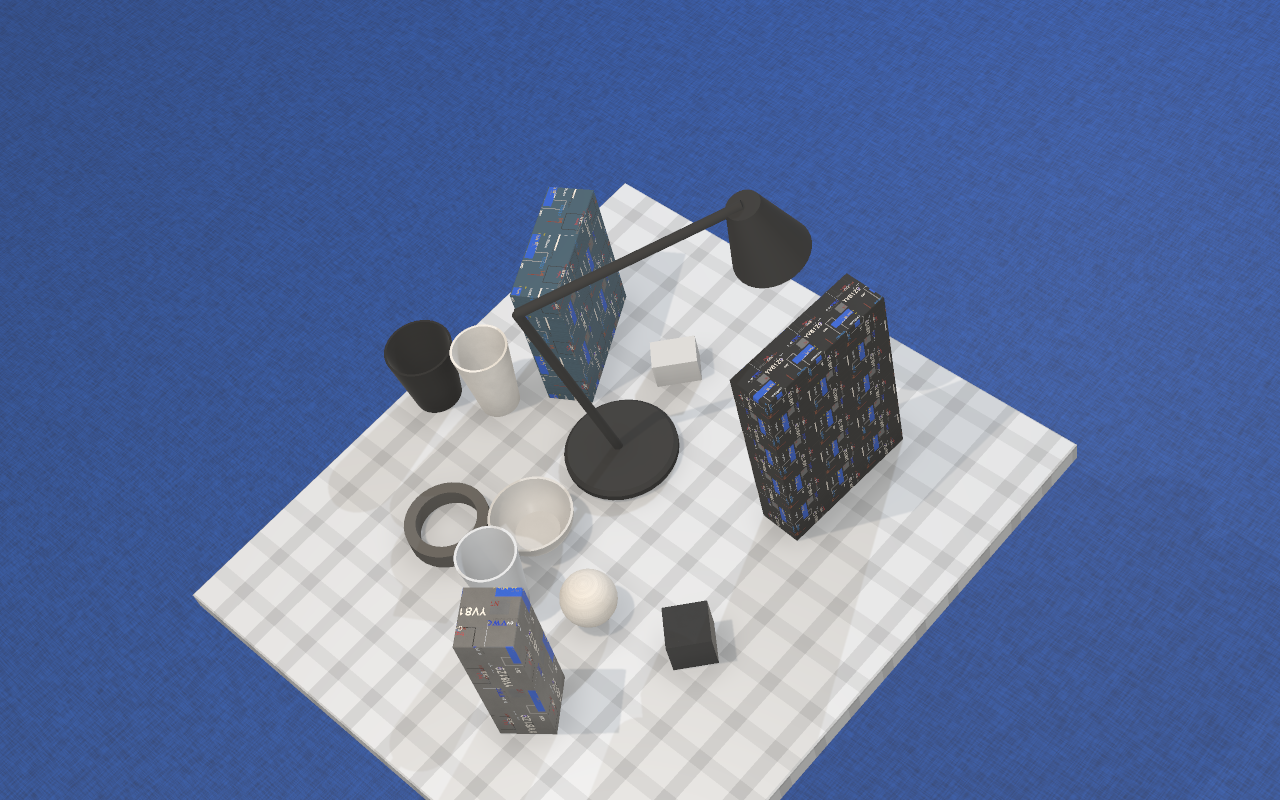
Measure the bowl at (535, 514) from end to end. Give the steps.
Real span: about 9.3 cm
Edge pixels: (506, 486), (562, 541)
Span in pixels = sqrt((562 - 506)^2 + (541 - 486)^2) = 78 px
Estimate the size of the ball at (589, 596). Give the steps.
Real span: about 6.4 cm
Edge pixels: (568, 618), (608, 578)
Span in pixels = sqrt((608 - 568)^2 + (618 - 578)^2) = 57 px
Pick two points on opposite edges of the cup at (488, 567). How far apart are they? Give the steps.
Real span: about 7.0 cm
Edge pixels: (461, 574), (520, 560)
Span in pixels = sqrt((520 - 461)^2 + (574 - 560)^2) = 61 px
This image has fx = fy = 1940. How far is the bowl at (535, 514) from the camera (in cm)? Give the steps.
Depth = focal length * real span / span in pixels = 1940 * 9.3 / 78 = 231.3 cm
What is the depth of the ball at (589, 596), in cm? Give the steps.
Depth = focal length * real span / span in pixels = 1940 * 6.4 / 57 = 217.8 cm
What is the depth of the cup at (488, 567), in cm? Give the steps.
Depth = focal length * real span / span in pixels = 1940 * 7.0 / 61 = 222.6 cm
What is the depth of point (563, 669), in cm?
219.9
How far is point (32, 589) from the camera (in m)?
3.191
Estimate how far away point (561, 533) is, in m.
2.252
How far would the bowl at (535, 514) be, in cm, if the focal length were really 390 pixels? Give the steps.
Depth = focal length * real span / span in pixels = 390 * 9.3 / 78 = 46.5 cm
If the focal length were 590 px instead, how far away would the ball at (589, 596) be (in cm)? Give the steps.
Depth = focal length * real span / span in pixels = 590 * 6.4 / 57 = 66.2 cm
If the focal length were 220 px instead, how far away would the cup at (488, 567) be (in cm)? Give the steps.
Depth = focal length * real span / span in pixels = 220 * 7.0 / 61 = 25.2 cm
